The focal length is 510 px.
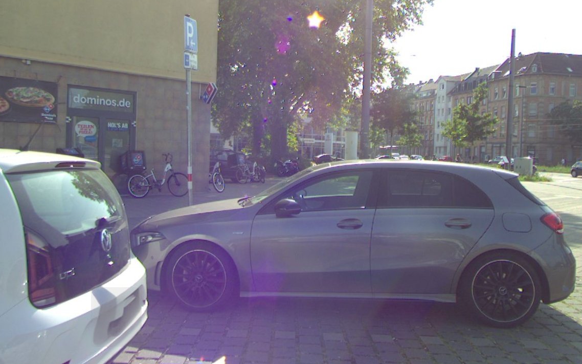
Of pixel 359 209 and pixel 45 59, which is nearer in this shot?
pixel 359 209

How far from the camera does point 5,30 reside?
1112 centimetres

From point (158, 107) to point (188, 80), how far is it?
1.30 meters

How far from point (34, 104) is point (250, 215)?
30.6 ft

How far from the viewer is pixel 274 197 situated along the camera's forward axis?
488 cm

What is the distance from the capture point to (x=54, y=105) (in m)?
12.1

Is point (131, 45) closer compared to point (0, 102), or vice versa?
point (0, 102)

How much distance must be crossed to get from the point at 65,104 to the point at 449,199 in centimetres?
1051

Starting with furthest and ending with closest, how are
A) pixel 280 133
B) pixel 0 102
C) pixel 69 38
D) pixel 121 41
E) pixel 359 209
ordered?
pixel 280 133
pixel 121 41
pixel 69 38
pixel 0 102
pixel 359 209

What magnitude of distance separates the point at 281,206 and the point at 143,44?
10534mm

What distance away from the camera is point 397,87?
25.6 metres

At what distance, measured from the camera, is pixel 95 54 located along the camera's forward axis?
12713mm

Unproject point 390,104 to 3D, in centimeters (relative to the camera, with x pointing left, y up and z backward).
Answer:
(-487, 372, -2547)

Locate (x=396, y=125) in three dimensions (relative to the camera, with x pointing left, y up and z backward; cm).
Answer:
(-525, 276, -2596)

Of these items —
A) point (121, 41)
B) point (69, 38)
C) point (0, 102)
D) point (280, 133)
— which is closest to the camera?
point (0, 102)

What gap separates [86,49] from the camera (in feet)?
41.1

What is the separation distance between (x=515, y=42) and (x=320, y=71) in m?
17.6

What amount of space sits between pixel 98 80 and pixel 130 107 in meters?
1.11

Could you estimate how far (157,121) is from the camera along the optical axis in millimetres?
14283

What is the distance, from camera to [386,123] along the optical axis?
84.9ft

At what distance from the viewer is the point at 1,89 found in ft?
36.7

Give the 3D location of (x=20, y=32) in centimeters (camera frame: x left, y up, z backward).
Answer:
(638, 337, -1135)

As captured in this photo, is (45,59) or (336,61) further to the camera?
(336,61)
